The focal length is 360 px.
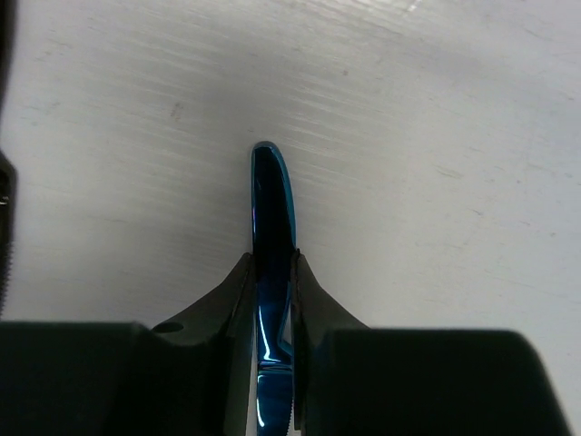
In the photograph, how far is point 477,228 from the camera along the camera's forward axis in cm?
15.0

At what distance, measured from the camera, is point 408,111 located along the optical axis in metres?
0.12

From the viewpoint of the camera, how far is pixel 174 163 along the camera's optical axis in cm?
12.7

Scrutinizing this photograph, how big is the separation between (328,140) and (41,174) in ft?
0.34

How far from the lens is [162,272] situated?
149mm

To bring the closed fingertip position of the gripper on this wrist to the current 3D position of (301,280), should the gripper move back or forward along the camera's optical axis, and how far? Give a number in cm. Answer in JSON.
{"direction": "back", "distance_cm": 3.7}

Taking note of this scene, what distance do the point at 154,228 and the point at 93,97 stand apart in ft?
0.17

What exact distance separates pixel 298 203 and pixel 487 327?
0.12 m

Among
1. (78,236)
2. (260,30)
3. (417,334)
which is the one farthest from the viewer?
(78,236)

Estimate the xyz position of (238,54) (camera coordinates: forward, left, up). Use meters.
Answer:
(0.112, 0.017, 0.054)

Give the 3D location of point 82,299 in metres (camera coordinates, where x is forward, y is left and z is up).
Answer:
(0.153, 0.091, -0.033)

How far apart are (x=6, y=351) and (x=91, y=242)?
0.395 ft

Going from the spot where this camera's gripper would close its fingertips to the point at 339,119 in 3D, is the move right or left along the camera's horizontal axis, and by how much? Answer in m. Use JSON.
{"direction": "right", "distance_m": 0.023}

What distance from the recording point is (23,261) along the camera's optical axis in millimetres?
142

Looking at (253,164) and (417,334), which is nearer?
(417,334)

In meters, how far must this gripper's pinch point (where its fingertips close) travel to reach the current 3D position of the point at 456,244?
0.08

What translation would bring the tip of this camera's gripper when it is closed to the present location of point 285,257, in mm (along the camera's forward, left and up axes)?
(-5, -4, 3)

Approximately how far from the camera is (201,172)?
0.13 metres

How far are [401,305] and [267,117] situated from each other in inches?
4.22

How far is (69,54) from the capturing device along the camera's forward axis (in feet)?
0.35

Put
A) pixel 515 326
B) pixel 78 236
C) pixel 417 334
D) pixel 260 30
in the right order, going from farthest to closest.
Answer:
pixel 515 326
pixel 78 236
pixel 260 30
pixel 417 334

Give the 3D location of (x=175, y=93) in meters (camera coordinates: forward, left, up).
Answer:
(0.116, 0.038, 0.043)

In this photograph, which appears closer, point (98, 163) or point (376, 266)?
point (98, 163)

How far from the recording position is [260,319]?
146 mm

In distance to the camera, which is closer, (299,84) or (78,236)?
(299,84)

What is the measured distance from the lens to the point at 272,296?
5.81 inches

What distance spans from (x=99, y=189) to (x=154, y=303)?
56mm
